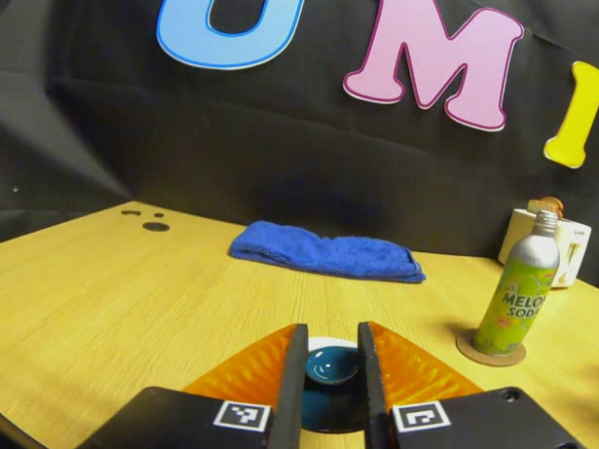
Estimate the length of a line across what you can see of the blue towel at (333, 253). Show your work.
True size ≈ 32.0 cm
Opposite edges: (236, 238), (420, 267)
Size in pixels = √((420 − 236)² + (267 − 238)²) = 186 px
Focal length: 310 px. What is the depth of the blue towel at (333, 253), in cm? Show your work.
Depth = focal length × true size ÷ size in pixels = 310 × 32.0 ÷ 186 = 53.3 cm
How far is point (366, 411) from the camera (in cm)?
7.2
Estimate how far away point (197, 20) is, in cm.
47.8
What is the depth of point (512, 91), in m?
0.563
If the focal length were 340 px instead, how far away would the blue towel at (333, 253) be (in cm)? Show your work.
Depth = focal length × true size ÷ size in pixels = 340 × 32.0 ÷ 186 = 58.5 cm
